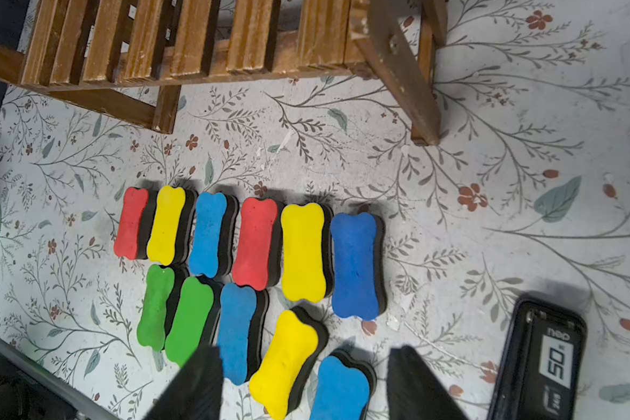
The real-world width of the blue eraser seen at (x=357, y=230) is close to 3.5 cm.
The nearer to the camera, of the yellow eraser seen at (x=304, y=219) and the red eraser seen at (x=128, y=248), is the yellow eraser.
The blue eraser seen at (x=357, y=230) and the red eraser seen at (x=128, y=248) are 25.7 cm apart.
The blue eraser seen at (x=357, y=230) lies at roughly 27.1 cm from the camera.
